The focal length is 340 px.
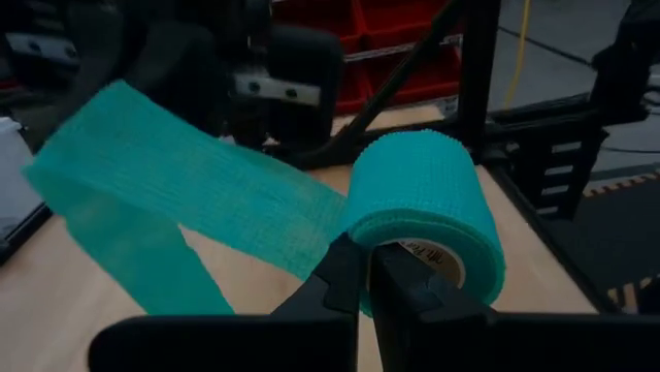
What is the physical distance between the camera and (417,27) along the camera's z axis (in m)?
1.660

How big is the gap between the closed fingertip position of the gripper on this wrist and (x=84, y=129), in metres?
0.112

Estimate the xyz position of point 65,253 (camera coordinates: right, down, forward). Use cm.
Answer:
(-39.2, 9.5, 48.5)

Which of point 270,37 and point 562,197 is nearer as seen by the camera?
point 270,37

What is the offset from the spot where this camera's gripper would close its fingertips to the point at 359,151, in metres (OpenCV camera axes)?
(0.035, -0.082, 0.453)

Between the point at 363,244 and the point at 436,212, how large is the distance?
22 millimetres

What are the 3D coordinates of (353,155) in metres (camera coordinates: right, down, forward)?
(0.035, -0.056, 0.563)

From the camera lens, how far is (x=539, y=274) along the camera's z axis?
0.340 m

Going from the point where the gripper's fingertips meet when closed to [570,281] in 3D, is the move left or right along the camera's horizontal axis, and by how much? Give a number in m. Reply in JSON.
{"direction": "right", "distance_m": 0.226}

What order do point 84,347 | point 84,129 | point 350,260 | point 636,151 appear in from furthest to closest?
point 636,151, point 84,347, point 84,129, point 350,260

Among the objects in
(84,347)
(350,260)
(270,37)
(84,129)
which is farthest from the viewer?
(84,347)

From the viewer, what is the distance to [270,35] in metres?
0.163

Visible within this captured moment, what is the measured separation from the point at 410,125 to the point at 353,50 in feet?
4.205

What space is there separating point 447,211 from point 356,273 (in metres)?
0.030

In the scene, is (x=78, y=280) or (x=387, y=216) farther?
(x=78, y=280)

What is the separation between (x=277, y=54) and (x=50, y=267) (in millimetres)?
509

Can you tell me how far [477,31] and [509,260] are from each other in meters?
0.295

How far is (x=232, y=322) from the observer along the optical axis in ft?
0.114

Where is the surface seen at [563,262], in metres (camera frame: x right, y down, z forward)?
(0.240, 0.077, 0.343)

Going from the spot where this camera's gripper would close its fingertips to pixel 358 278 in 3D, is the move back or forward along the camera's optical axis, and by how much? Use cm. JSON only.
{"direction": "back", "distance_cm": 3.6}

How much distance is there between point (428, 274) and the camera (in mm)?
74

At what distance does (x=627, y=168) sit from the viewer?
5.580 feet

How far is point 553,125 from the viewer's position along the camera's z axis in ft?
1.767

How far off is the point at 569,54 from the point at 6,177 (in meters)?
4.191

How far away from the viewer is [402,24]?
171.2 cm

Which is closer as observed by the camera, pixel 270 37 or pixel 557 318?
pixel 557 318

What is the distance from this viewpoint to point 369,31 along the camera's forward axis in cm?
168.4
